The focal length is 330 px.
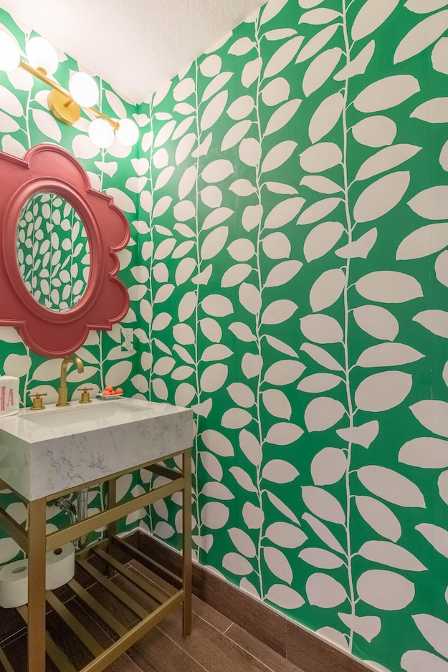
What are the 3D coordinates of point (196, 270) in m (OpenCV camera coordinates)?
(-0.13, -0.31, 1.57)

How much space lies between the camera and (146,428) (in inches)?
47.9

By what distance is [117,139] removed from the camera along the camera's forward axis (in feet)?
5.63

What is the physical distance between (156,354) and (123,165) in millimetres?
1042

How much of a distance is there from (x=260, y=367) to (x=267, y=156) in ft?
2.74

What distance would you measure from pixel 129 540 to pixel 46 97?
2199 mm

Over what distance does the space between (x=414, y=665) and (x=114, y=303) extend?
1.78 metres

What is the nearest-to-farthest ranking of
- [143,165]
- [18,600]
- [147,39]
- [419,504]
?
[419,504], [18,600], [147,39], [143,165]

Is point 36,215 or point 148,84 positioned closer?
point 36,215

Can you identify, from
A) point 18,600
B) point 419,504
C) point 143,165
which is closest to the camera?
point 419,504

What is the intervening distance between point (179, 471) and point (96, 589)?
0.64 meters

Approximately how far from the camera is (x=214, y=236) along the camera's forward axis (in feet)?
4.91

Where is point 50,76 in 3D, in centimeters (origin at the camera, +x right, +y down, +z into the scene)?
(-77, -116, 149)

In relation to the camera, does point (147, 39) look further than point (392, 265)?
Yes

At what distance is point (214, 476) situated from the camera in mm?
1474

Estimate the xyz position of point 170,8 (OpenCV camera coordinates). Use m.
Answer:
(-0.22, -1.34, 1.38)

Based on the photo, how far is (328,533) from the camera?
1141 millimetres

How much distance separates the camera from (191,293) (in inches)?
62.9

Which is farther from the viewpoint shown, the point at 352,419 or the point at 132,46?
the point at 132,46

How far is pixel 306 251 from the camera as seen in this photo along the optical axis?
3.99 ft

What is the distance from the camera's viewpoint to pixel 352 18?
1125 mm

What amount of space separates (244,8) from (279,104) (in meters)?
0.47

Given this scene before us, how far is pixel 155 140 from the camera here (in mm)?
1791
